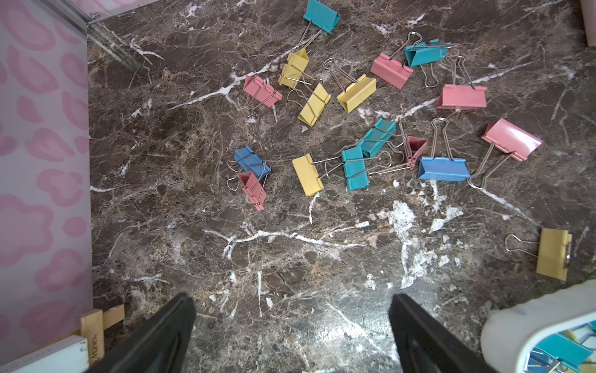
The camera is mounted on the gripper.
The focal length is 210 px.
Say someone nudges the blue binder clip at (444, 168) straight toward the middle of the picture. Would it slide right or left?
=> left
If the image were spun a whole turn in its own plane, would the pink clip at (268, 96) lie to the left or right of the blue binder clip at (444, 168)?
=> left
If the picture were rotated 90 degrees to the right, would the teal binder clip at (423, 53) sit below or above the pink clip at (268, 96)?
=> below
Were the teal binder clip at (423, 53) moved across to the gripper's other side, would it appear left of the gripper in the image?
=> yes
